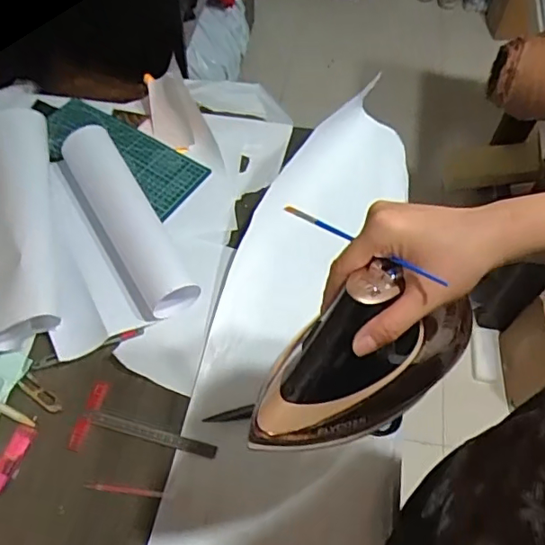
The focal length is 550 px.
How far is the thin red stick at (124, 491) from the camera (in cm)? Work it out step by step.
Edge pixels: (85, 484), (163, 495)
Actual size ≈ 8.8 cm
Size in the image = √((163 - 85)² + (495 - 484)²) = 79 px
Depth = focal length · actual size / size in the image = 550 · 8.8 / 79 = 61.3 cm
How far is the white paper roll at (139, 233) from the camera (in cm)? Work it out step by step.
Edge pixels: (73, 132), (179, 312)
Actual size ≈ 29.7 cm
Size in the image = √((179 - 73)² + (312 - 132)²) = 209 px
Depth = focal length · actual size / size in the image = 550 · 29.7 / 209 = 78.2 cm
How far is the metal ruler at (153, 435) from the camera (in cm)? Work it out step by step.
Edge pixels: (90, 415), (215, 453)
Actual size ≈ 15.6 cm
Size in the image = √((215 - 90)² + (453 - 415)²) = 131 px
Depth = focal length · actual size / size in the image = 550 · 15.6 / 131 = 65.5 cm
